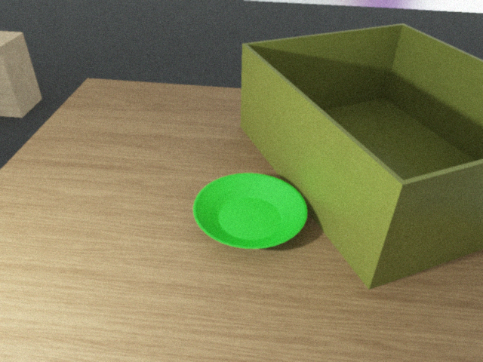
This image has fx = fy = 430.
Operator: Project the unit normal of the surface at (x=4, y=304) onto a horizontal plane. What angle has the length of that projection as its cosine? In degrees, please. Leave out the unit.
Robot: 90
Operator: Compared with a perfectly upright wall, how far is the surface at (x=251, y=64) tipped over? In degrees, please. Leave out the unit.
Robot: 0
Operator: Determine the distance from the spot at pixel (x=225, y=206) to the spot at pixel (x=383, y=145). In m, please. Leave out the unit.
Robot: 0.306
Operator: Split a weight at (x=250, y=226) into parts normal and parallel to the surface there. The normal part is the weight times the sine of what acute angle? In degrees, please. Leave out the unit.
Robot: 90
